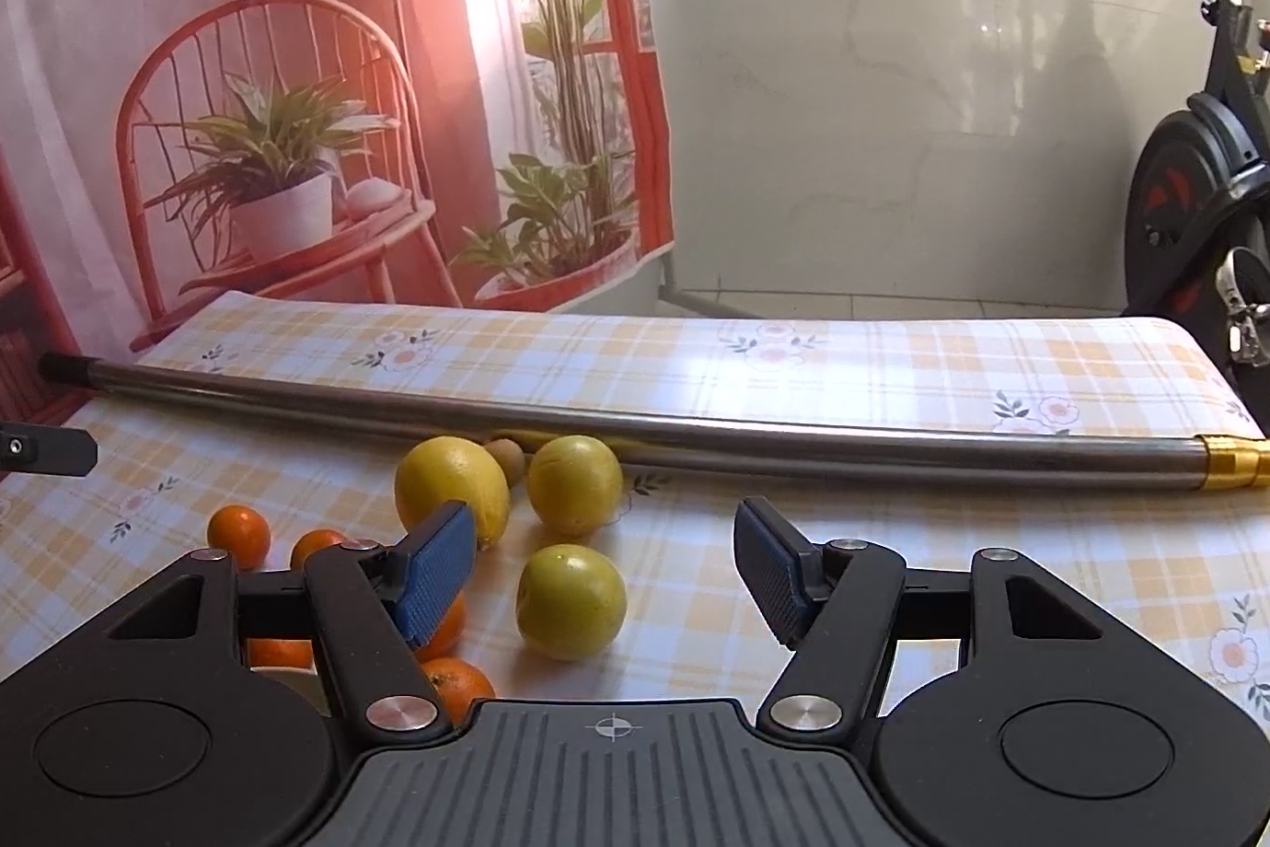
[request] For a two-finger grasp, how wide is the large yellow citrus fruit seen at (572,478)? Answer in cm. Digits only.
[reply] 4.6
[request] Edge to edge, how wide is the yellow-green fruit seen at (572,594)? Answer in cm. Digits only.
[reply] 4.3
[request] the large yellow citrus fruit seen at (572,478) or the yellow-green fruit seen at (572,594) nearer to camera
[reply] yellow-green fruit
